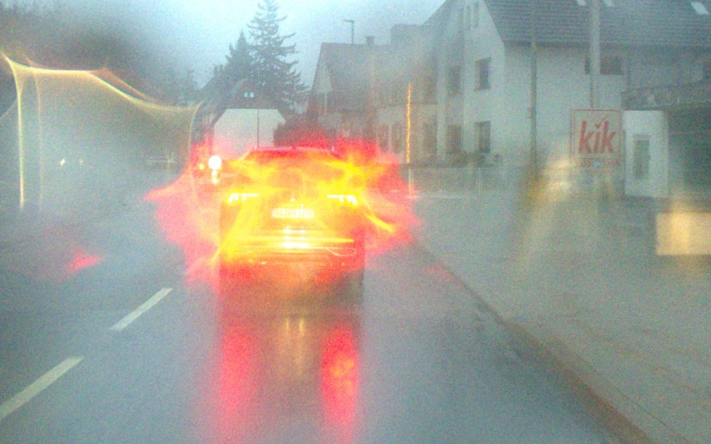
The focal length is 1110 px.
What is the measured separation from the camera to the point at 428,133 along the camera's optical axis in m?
65.9

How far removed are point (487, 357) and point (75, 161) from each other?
58.2 meters

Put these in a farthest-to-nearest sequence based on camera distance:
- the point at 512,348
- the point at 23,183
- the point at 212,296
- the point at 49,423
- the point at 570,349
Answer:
the point at 23,183, the point at 212,296, the point at 512,348, the point at 570,349, the point at 49,423

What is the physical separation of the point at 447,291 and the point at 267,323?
2181 mm

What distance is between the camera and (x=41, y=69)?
23.5 meters

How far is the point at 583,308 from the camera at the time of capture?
11076 millimetres

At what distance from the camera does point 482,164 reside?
49.2 m

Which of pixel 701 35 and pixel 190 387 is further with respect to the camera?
pixel 701 35

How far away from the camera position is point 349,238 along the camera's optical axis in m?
12.9

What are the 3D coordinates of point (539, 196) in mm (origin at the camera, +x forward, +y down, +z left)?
(22002, -483, -3630)

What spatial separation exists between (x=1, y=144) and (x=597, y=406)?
5111 centimetres

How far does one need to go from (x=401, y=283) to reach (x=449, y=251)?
4.76 meters

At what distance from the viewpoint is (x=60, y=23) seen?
2373 cm

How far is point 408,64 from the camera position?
65.2 meters

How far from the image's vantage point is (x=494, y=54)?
50.4 meters

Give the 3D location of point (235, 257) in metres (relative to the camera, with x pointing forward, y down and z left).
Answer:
(12.74, 0.39, 1.38)

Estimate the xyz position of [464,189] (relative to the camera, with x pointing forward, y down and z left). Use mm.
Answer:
(43895, -1228, -4285)

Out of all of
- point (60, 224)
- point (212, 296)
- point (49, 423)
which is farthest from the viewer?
point (60, 224)

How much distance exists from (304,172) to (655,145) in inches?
1127

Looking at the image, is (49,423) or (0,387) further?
(0,387)

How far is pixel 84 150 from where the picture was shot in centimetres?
6139

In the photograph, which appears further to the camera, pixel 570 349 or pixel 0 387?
pixel 570 349

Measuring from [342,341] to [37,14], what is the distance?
1383 centimetres
